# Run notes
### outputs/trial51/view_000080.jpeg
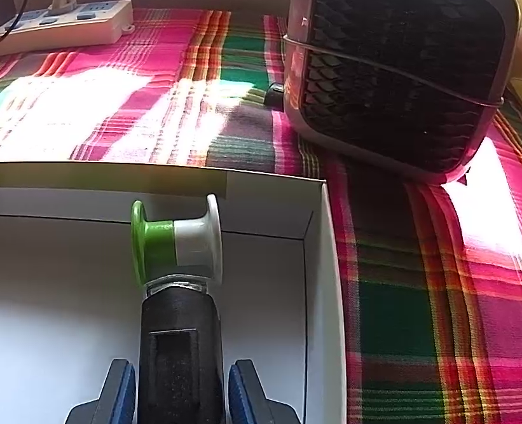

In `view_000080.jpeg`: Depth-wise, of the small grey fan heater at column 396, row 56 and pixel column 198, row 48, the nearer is the small grey fan heater at column 396, row 56.
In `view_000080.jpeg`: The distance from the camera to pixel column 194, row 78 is 276 millimetres.
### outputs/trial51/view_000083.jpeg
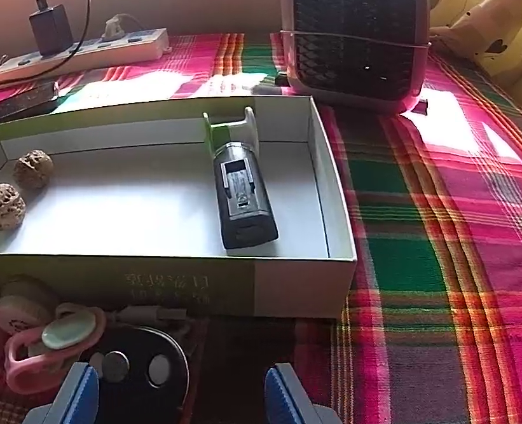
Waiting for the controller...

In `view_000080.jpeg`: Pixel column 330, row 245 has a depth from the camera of 130 millimetres.
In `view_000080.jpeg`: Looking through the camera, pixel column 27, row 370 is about 113 millimetres away.
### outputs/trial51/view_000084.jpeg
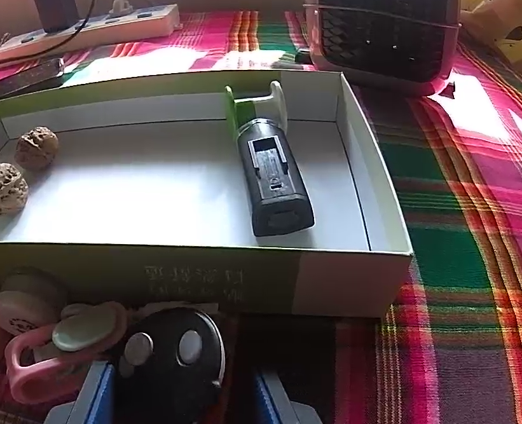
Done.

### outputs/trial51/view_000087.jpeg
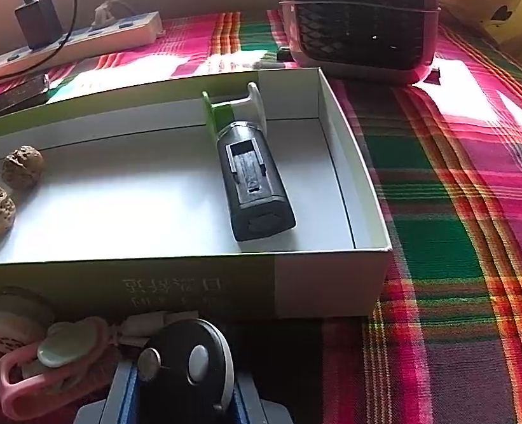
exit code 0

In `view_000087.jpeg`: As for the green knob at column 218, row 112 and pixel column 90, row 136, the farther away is pixel column 90, row 136.
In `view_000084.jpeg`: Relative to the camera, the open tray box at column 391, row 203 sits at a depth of 140 millimetres.
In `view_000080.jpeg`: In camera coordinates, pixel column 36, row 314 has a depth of 130 millimetres.
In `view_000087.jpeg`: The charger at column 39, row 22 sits 399 millimetres from the camera.
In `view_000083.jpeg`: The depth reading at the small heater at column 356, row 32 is 271 millimetres.
